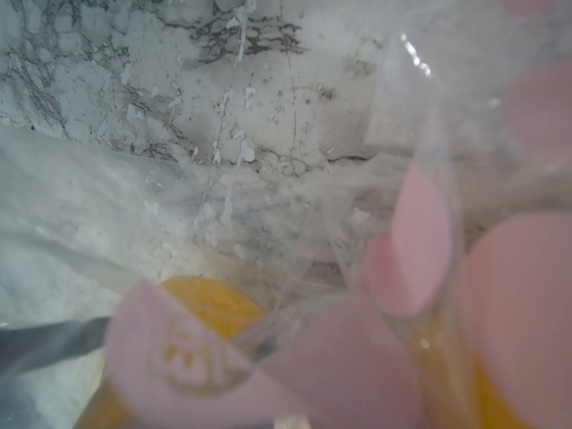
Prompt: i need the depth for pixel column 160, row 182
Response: Estimated at 150 millimetres.

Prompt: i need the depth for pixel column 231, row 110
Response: Estimated at 123 millimetres.

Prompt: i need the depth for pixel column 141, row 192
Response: Estimated at 159 millimetres.

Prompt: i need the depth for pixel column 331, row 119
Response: Estimated at 101 millimetres.

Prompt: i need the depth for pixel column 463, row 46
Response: Estimated at 80 millimetres.

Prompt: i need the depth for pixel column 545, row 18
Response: Estimated at 71 millimetres.

